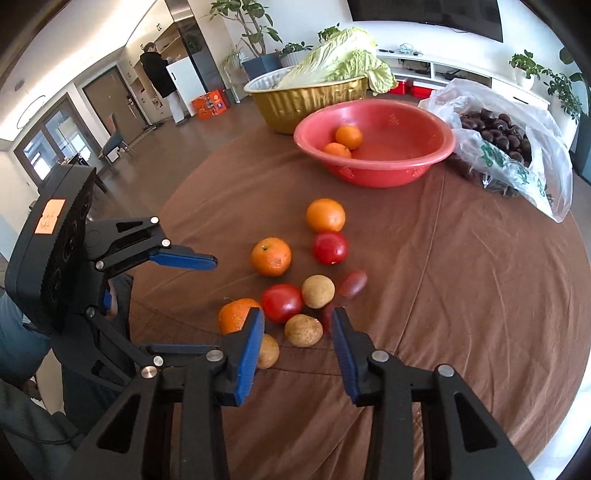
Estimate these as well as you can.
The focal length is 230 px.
Camera distance of the brown cloth @ <461, 277> in centimeters? A rough figure will do. Spell it out.

Sixteen centimetres

Camera distance of the surface at <333, 428> in centimeters? A rough figure will do. Spell it out.

Twelve centimetres

Camera distance of the gold foil pan @ <310, 99> in centimeters? A rough figure will do. Spell it out.

Twenty-eight centimetres

Camera distance of the red basin @ <376, 162> in centimeters? A rough figure will do. Spell it out.

Eighteen centimetres

Camera distance of the surface at <218, 76> in centimeters? A rough figure will do. Spell it out.

Two hundred sixteen centimetres

Camera distance of the surface at <431, 356> in centimeters? A rough figure will do. Spell it out.

Thirteen centimetres

Next, the distance between the red basin @ <376, 162> and the brown cloth @ <461, 277>. In centimeters, please. A rough figure will do. Spell it out.

Twelve centimetres

